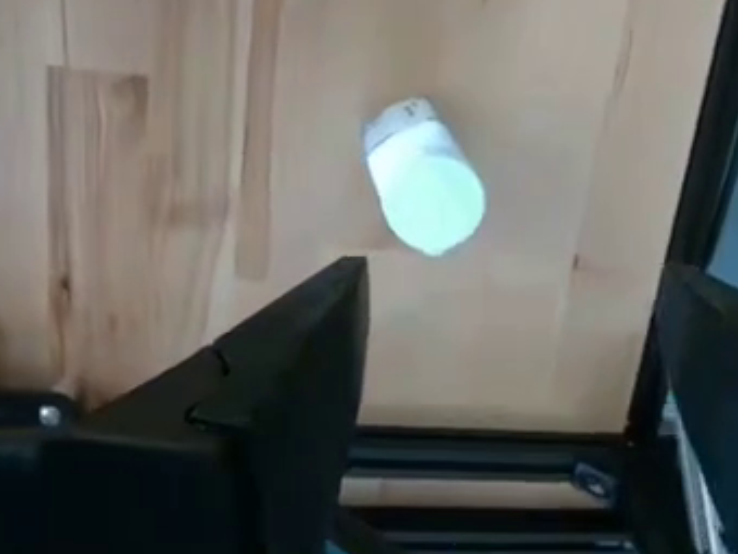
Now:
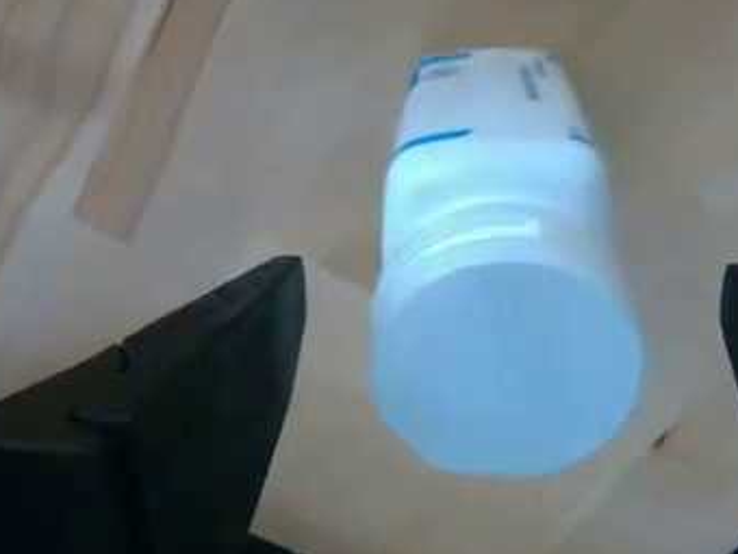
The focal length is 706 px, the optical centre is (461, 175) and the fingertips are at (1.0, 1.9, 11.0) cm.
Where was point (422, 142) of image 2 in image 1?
[377, 148]
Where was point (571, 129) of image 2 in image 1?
[430, 116]
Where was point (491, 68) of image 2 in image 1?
[393, 113]
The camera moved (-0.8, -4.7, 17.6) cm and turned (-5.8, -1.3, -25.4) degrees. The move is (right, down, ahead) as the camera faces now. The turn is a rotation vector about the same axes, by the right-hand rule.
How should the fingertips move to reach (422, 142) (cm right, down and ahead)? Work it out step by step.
Same point in image 1: (377, 148)
Lens distortion: small
With the camera's turn undone = (377, 148) rotated by (5.8, 1.3, 25.4) degrees = (427, 48)
Shift in y = 48 - 142 = -94 px
Pixels from centre = 48 - 175 = -127 px
Depth = (focal length * move down - pixels from centre * move ahead) / shift = (706 * (-4.7) - (-127) * 17.6) / (-94) = (-3318.2 - (-2235.2)) / (-94) = -1083 / (-94) = 11.5 cm
Right of the camera = (x - centre x) * depth / focal length = (422 - 461) * 11.5 / 706 = -0.6 cm
Down from the camera = (y - centre y) * depth / focal length = (142 - 175) * 11.5 / 706 = -0.5 cm
Offset = (right, down, depth) - fingertips = (-0.6, -0.5, 11.5) - (1.0, 1.9, 11.0) = (-1.6, -2.4, 0.5) cm
If I closed now, would that point be between the fingertips? no
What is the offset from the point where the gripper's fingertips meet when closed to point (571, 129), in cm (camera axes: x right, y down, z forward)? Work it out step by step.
Same point in image 1: (430, 116)
Lens distortion: small
With the camera's turn undone = (430, 116) rotated by (5.8, 1.3, 25.4) degrees = (490, 41)
Shift in y = 41 - 129 = -88 px
Pixels from centre = 41 - 175 = -134 px
Depth = (focal length * move down - pixels from centre * move ahead) / shift = (706 * (-4.7) - (-134) * 17.6) / (-88) = (-3318.2 - (-2358.4)) / (-88) = -959.8 / (-88) = 10.9 cm
Right of the camera = (x - centre x) * depth / focal length = (571 - 461) * 10.9 / 706 = 1.7 cm
Down from the camera = (y - centre y) * depth / focal length = (129 - 175) * 10.9 / 706 = -0.7 cm
Offset = (right, down, depth) - fingertips = (1.7, -0.7, 10.9) - (1.0, 1.9, 11.0) = (0.7, -2.6, -0.1) cm
If I closed now, would that point be between the fingertips? no
